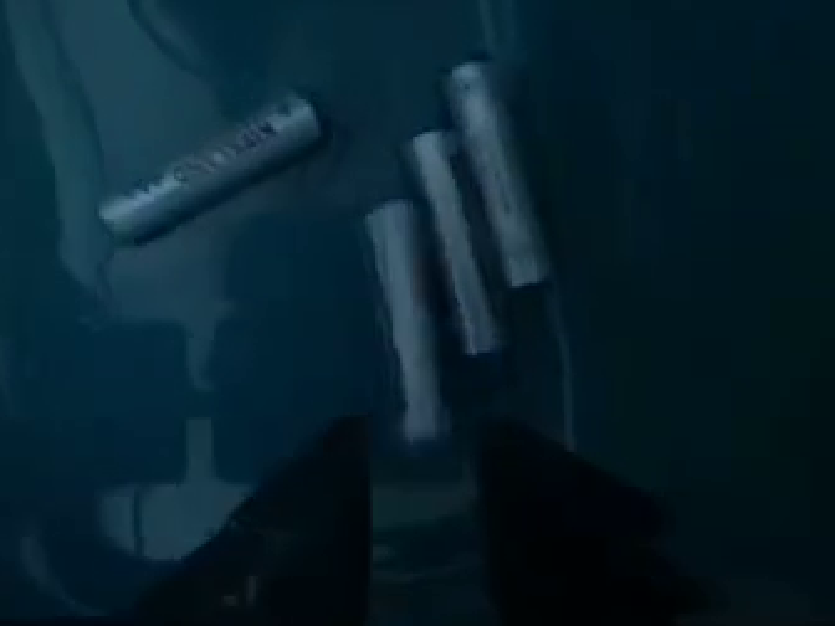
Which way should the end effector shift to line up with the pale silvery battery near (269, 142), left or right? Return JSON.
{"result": "left"}
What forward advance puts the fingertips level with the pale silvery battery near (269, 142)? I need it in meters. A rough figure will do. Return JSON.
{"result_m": 0.05}
